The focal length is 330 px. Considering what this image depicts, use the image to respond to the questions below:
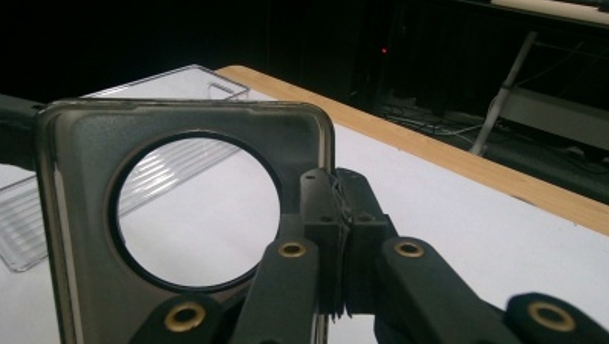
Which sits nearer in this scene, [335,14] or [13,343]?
[13,343]

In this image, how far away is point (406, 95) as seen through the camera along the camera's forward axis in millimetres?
2124

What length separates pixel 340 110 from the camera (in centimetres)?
54.0

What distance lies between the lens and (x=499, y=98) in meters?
1.458

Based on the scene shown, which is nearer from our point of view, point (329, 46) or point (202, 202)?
point (202, 202)

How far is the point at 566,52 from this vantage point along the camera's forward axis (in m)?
1.459

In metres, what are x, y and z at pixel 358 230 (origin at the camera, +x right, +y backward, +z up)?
(0.013, -0.079, -0.014)

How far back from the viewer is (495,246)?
1.006 feet

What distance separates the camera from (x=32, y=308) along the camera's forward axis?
227 millimetres

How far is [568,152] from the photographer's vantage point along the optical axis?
175.9 centimetres

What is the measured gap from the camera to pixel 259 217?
0.312 metres

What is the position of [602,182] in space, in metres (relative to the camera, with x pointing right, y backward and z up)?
(1.413, -1.578, -0.051)

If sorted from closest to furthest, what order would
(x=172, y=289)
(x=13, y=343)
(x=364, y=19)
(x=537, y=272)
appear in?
(x=172, y=289)
(x=13, y=343)
(x=537, y=272)
(x=364, y=19)

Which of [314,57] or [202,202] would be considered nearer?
[202,202]

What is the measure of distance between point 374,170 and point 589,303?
220 mm

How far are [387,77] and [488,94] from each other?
0.729 meters

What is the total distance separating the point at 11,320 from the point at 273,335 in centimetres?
26.7

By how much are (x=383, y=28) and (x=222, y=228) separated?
135.9cm

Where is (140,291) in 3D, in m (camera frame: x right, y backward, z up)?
(-0.058, -0.116, -0.042)

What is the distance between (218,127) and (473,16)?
105.2 centimetres

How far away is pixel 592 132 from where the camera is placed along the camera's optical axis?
4.459 ft

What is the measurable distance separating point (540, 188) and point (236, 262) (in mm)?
387

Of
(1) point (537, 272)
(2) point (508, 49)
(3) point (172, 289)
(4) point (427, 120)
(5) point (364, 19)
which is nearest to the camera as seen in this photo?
(3) point (172, 289)
